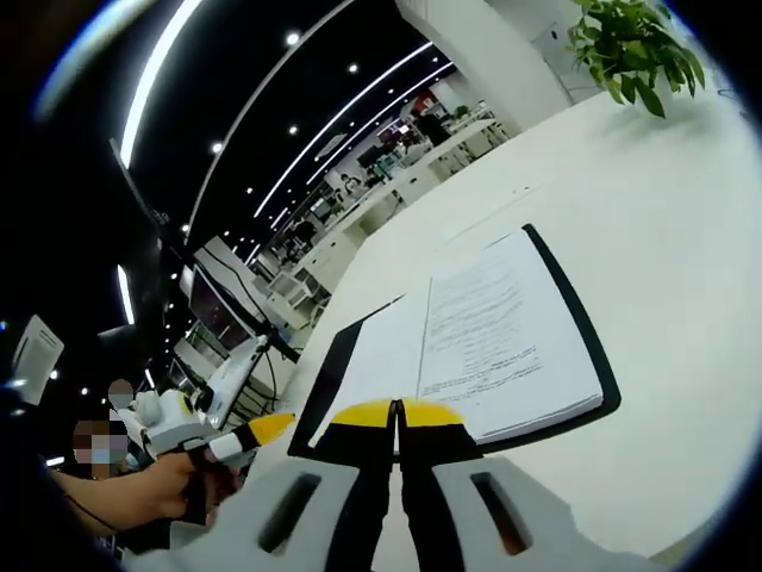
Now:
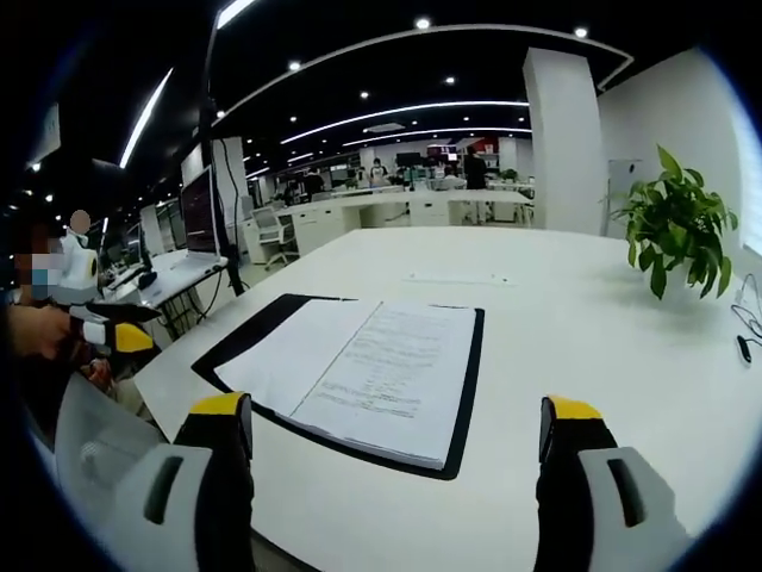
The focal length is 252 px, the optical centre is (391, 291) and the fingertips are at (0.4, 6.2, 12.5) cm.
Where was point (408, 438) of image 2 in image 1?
[552, 391]
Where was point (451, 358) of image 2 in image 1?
[534, 283]
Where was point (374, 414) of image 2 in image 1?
[497, 390]
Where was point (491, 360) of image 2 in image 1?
[571, 261]
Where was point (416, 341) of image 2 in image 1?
[489, 291]
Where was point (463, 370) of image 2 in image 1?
[554, 286]
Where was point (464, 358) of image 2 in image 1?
[546, 274]
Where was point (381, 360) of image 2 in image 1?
[468, 331]
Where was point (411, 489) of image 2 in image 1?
[589, 441]
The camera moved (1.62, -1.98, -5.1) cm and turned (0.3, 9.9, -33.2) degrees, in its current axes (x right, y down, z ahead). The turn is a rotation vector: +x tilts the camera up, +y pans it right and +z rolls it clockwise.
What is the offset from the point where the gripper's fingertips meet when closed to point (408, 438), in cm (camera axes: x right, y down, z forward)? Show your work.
In image 1: (552, 391)
Lens distortion: too large to triangulate
Depth ≈ 22.1 cm
Right of the camera ≈ 1.7 cm
Down from the camera ≈ 14.7 cm
Offset = (right, down, depth) − fingertips = (1.7, 14.7, 22.1) − (0.4, 6.2, 12.5) = (1.3, 8.5, 9.6) cm
Would closing now pinch that exact spot? no
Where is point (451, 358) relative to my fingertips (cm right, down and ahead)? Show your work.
In image 1: (534, 283)
Lens distortion: too large to triangulate
Depth ≈ 32.7 cm
Right of the camera ≈ 8.2 cm
Down from the camera ≈ 9.0 cm
Offset = (right, down, depth) − fingertips = (8.2, 9.0, 32.7) − (0.4, 6.2, 12.5) = (7.8, 2.8, 20.2) cm
Would closing now pinch that exact spot? no
